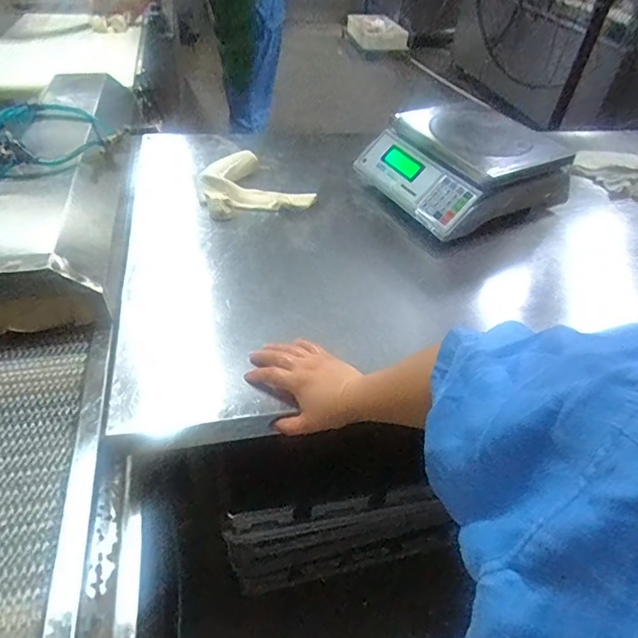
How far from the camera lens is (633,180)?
1010 mm

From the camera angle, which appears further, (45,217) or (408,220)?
(408,220)

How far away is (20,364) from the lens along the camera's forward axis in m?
0.609

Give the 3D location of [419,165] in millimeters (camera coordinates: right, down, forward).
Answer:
(183, -281, 876)

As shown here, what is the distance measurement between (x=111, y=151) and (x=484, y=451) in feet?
2.576

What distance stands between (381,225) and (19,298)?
0.592 meters

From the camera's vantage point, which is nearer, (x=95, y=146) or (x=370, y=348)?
(x=370, y=348)

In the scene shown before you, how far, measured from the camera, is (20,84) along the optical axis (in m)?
1.292

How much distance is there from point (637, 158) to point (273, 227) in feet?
2.781

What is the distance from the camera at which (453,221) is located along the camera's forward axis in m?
0.832

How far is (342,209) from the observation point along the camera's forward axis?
0.919 m

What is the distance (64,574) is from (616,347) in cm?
47.8

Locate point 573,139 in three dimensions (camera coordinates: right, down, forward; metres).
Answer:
(0.621, -0.438, 1.170)

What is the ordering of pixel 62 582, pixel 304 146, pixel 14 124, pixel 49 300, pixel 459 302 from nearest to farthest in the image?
1. pixel 62 582
2. pixel 49 300
3. pixel 459 302
4. pixel 14 124
5. pixel 304 146

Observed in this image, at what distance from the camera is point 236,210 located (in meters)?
0.857

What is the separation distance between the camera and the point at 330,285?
0.744 metres

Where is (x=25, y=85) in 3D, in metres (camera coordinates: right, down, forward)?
(-0.794, -0.632, 1.298)

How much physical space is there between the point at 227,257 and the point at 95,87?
1.708 ft

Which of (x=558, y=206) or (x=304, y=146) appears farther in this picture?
(x=304, y=146)

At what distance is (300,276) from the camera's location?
756 millimetres

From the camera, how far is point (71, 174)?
0.752 meters

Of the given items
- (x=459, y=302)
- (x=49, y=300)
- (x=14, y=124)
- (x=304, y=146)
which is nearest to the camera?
(x=49, y=300)

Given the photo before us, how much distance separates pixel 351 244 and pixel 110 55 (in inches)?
49.26
